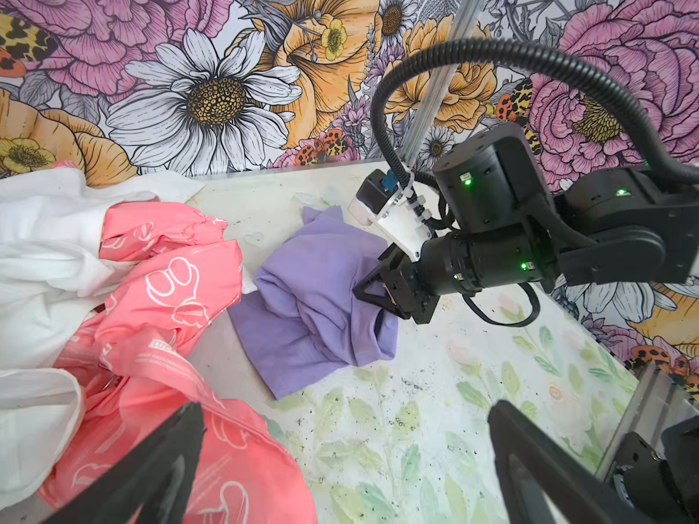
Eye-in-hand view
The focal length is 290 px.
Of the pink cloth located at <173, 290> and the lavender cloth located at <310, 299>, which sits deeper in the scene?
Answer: The lavender cloth
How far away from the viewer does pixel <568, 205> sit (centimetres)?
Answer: Around 22.5 centimetres
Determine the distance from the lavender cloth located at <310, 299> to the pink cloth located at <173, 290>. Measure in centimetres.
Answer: Around 15.9 centimetres
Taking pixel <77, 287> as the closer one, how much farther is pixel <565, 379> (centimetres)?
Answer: Around 27.7 centimetres
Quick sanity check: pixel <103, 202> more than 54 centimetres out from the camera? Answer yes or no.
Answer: No
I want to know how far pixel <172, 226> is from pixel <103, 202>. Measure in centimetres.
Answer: Around 7.7 centimetres
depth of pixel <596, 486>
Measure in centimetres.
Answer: Around 6.3 centimetres
